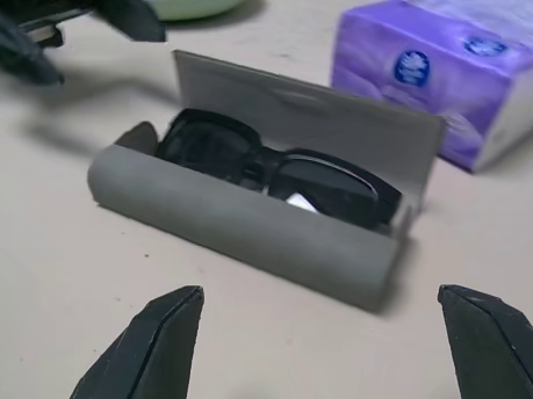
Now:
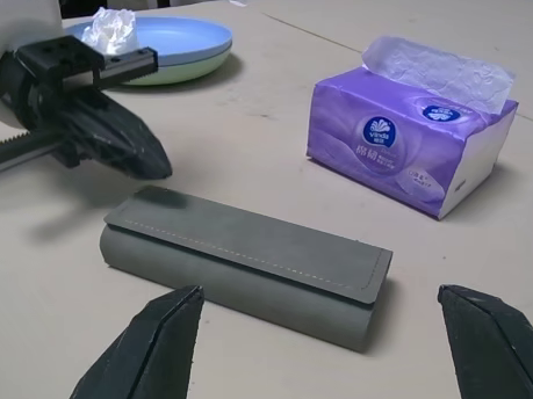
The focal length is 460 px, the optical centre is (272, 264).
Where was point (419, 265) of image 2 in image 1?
[447, 221]
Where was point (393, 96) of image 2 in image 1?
[430, 27]
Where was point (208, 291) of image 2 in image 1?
[204, 237]
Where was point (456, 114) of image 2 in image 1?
[504, 48]
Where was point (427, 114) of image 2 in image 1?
[469, 47]
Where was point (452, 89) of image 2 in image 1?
[500, 21]
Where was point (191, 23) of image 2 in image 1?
out of view
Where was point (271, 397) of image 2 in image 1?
[265, 357]
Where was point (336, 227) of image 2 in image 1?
hidden
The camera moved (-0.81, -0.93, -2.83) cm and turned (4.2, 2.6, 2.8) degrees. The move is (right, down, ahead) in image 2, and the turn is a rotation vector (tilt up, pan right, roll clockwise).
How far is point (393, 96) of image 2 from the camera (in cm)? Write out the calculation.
Same point in image 1: (430, 27)
Lens distortion: small
Without the rotation = (430, 27) rotated by (-4.2, -2.6, -2.8) degrees = (392, 65)
Parallax in y = 65 - 96 = -31 px
Pixels from centre = 65 - 264 = -199 px
Depth = (focal length * move down - pixels from centre * move ahead) / parallax = (460 * (-0.93) - (-199) * (-2.83)) / (-31) = (-427.8 - 563.17) / (-31) = -990.97 / (-31) = 32.0 cm
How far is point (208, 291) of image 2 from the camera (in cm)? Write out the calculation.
Same point in image 1: (204, 237)
Lens distortion: small
Without the rotation = (204, 237) rotated by (-4.2, -2.6, -2.8) degrees = (182, 275)
Parallax in x = 182 - 208 = -26 px
Pixels from centre = 182 - 272 = -90 px
Depth = (focal length * move right - pixels from centre * move ahead) / parallax = (460 * (-0.81) - (-90) * (-2.83)) / (-26) = (-372.6 - 254.7) / (-26) = -627.3 / (-26) = 24.1 cm
